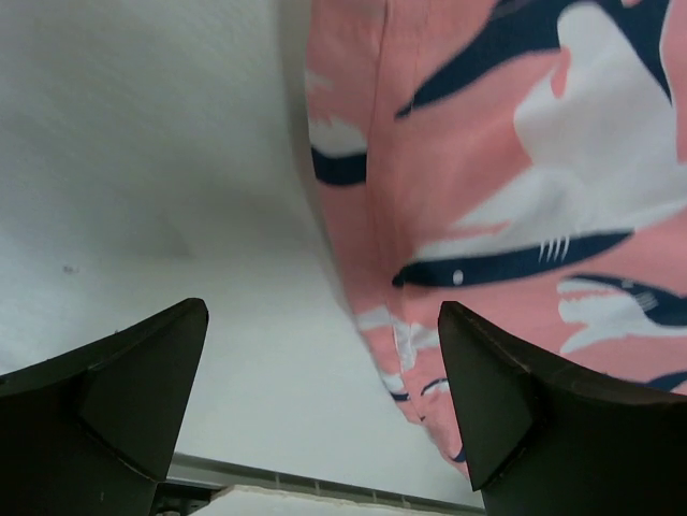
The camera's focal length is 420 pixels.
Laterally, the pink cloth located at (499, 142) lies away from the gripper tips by 6 cm right.
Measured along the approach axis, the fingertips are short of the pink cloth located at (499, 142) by 4 cm.
